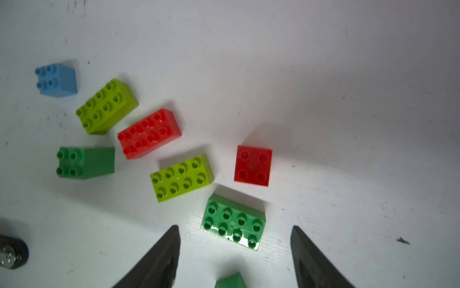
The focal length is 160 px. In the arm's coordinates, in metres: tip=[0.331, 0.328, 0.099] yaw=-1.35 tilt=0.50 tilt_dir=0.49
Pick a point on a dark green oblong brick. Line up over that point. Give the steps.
Dark green oblong brick: at (232, 221)
Spot straight below the gripper: (244, 191)
Gap right in the image ≈ -0.012 m
Gap up in the image ≈ -0.024 m
Image right, in the arm's axes = (cos(yaw), sin(yaw)) = (cos(-1.35), sin(-1.35)) = (0.219, -0.976)
Image up, in the arm's axes = (-sin(yaw), cos(yaw)) = (0.976, 0.219)
Move = gap right × image right + gap up × image up = -0.012 × (0.219, -0.976) + (-0.024) × (0.976, 0.219) = (-0.026, 0.006) m
Target = tip + move = (0.331, 0.328) + (-0.026, 0.006) = (0.305, 0.334) m
Distance to move = √((-0.026)² + 0.006²) = 0.027 m
Already lined up (within 0.02 m)? 0.027 ≥ 0.02, so no
